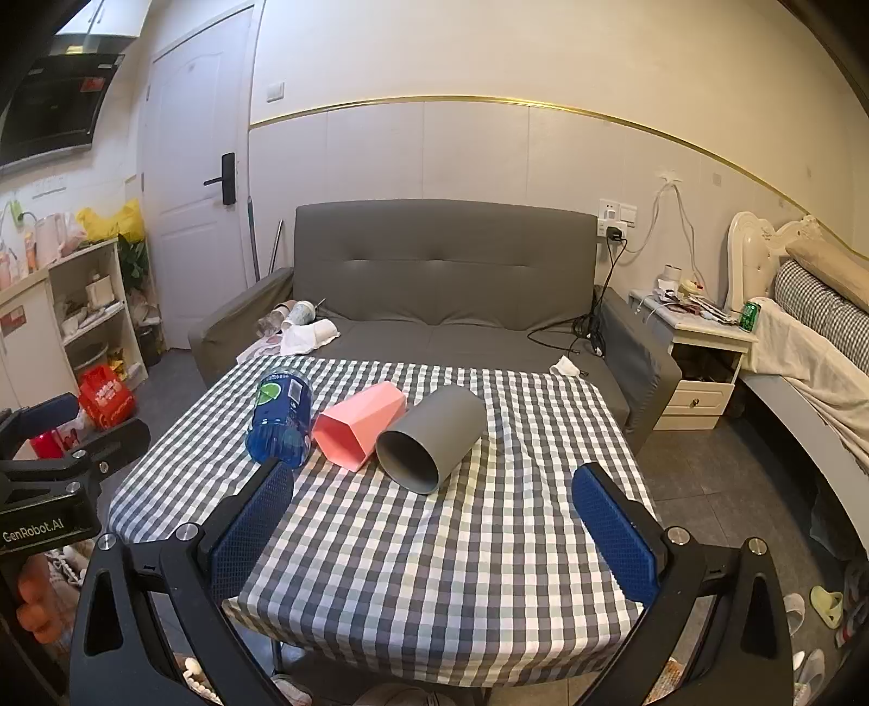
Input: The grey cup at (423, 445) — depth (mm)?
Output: about 266 mm
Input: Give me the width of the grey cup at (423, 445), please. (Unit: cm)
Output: about 6.6 cm
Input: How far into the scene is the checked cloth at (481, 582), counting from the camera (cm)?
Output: about 21.5 cm
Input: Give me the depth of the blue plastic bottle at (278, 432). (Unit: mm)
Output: about 288 mm
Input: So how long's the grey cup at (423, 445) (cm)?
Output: about 11.5 cm
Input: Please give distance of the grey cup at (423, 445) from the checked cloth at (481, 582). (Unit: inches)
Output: about 4.8 in
